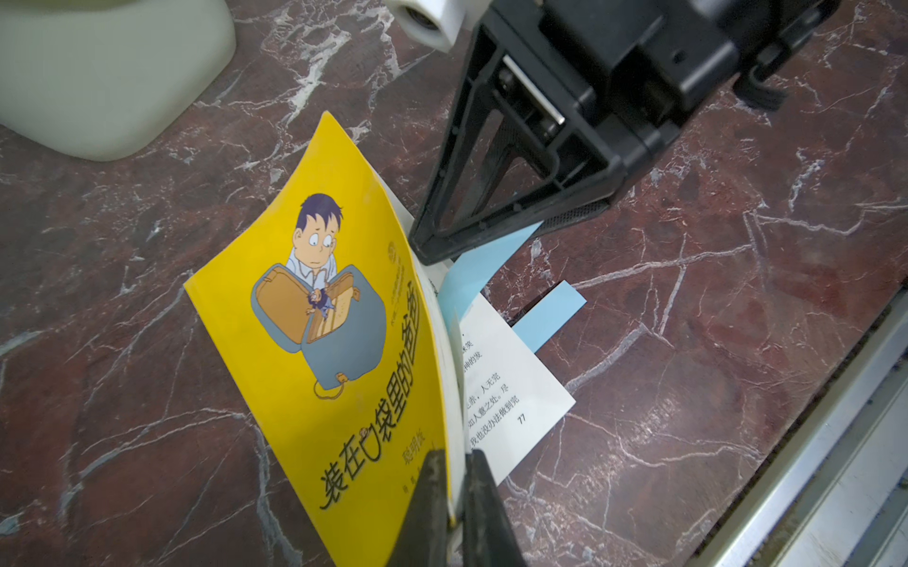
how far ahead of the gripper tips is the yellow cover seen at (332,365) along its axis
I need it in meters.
0.082
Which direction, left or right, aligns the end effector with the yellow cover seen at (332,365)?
left
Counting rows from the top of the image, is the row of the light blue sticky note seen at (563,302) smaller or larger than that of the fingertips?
smaller
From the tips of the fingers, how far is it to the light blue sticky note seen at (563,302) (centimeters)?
14.2
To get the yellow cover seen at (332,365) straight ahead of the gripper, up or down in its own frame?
down
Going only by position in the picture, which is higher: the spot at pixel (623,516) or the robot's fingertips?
the robot's fingertips
